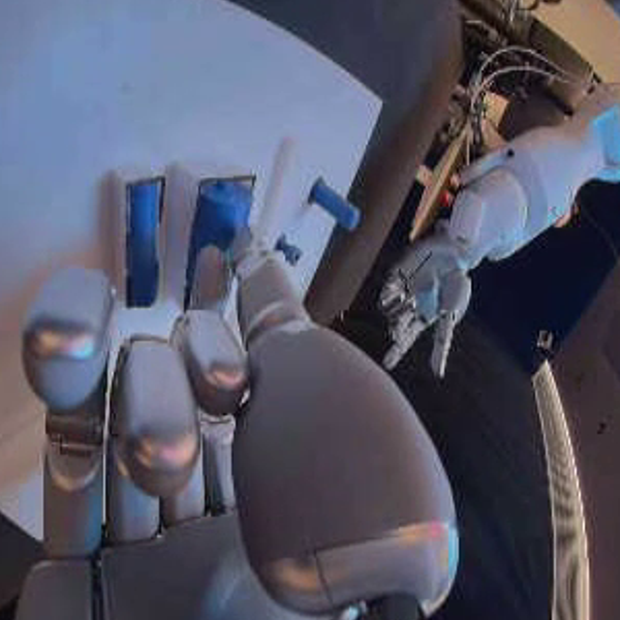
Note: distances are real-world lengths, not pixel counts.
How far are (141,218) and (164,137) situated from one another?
0.033m

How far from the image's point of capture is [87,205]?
3.45 inches

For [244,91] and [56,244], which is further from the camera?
[244,91]

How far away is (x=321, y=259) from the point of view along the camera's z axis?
0.375 m

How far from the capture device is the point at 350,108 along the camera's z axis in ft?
0.779

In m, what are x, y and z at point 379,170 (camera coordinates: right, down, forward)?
(0.107, -0.165, 0.401)

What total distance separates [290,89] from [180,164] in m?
0.086

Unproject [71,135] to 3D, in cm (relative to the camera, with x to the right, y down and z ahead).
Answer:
(-8.2, -5.6, 6.9)

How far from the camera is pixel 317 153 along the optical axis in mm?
227

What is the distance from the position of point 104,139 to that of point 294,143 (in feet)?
0.452

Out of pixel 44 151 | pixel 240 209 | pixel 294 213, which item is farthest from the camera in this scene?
pixel 294 213

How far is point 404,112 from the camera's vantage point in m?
0.368

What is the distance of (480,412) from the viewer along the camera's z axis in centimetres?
149.3

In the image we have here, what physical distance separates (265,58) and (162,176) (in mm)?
82

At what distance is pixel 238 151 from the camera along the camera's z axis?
15.2cm

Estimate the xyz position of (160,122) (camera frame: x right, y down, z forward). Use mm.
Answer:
(-62, -69, 101)

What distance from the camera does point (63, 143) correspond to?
2.67 inches

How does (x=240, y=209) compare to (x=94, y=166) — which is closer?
(x=94, y=166)

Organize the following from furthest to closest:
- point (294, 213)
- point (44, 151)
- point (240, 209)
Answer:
point (294, 213) > point (240, 209) > point (44, 151)

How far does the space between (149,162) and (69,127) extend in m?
0.041

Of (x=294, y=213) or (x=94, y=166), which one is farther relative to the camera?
(x=294, y=213)

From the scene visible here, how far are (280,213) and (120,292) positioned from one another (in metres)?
0.136

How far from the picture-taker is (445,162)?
4.869ft
